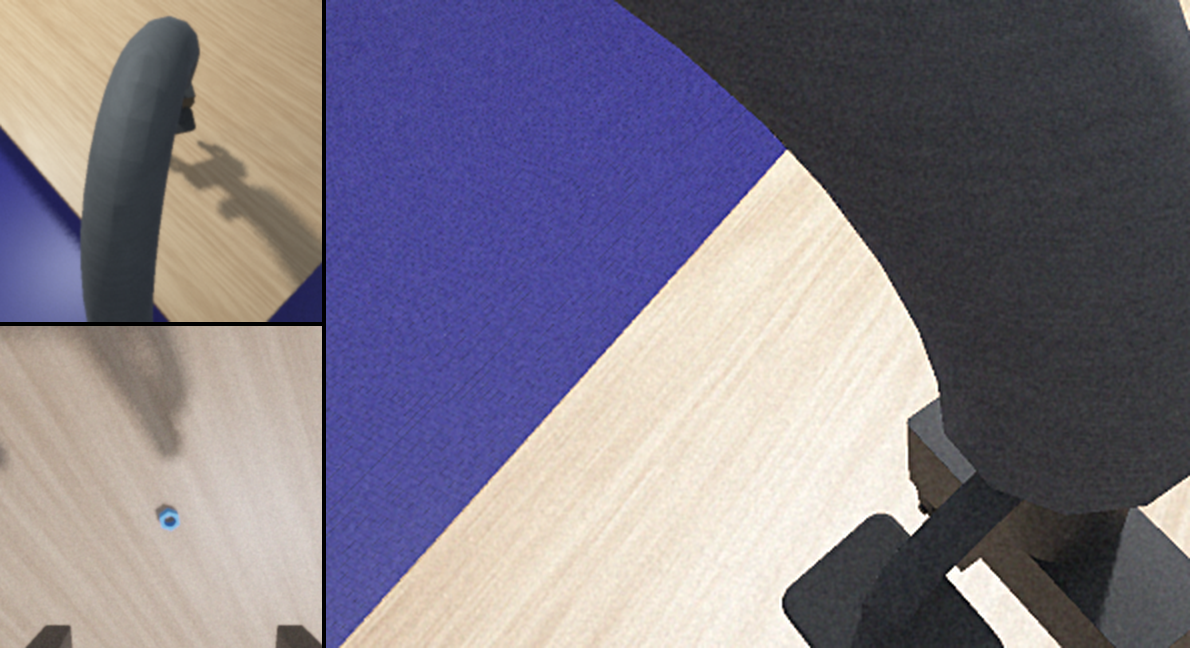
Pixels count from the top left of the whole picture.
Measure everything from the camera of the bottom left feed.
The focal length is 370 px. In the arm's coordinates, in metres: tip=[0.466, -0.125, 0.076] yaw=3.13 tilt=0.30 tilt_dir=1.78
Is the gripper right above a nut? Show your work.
Nut: at (173, 523)
Where the gripper would land: (160, 529)
Error right in the image ≈ 0.007 m
Error up in the image ≈ 0.005 m
Image right, in the arm's axes = (cos(yaw), sin(yaw)) = (cos(3.13), sin(3.13)) = (-1.000, 0.012)
Image up, in the arm's axes = (-sin(yaw), cos(yaw)) = (-0.012, -1.000)
Move = error right × image right + error up × image up = 0.007 × (-1.000, 0.012) + 0.005 × (-0.012, -1.000) = (-0.007, -0.005) m
Goal = tip + move = (0.466, -0.125) + (-0.007, -0.005) = (0.459, -0.130) m
Distance to move = √((-0.007)² + (-0.005)²) = 0.009 m
Lined up (within 0.02 m)? 0.009 < 0.02, so yes
